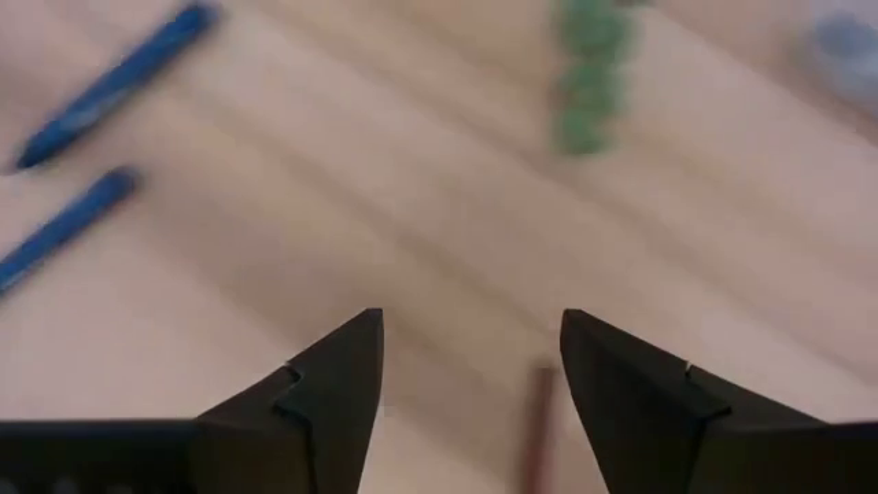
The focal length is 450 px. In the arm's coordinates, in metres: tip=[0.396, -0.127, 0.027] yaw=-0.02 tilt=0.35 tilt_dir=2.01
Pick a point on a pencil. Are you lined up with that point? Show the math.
Pencil: at (114, 185)
Spot straight below the gripper: (484, 305)
Gap right in the picture ≈ -0.120 m
Gap up in the picture ≈ 0.038 m
Picture right, in the arm's axes = (cos(yaw), sin(yaw)) = (cos(-0.02), sin(-0.02)) = (1.000, -0.020)
Picture up, in the arm's axes = (-sin(yaw), cos(yaw)) = (0.020, 1.000)
Move = gap right × picture right + gap up × picture up = -0.120 × (1.000, -0.020) + 0.038 × (0.020, 1.000) = (-0.119, 0.040) m
Target = tip + move = (0.396, -0.127) + (-0.119, 0.040) = (0.277, -0.087) m
Distance to move = √((-0.119)² + 0.040²) = 0.126 m
Lined up (within 0.02 m)? 0.126 ≥ 0.02, so no
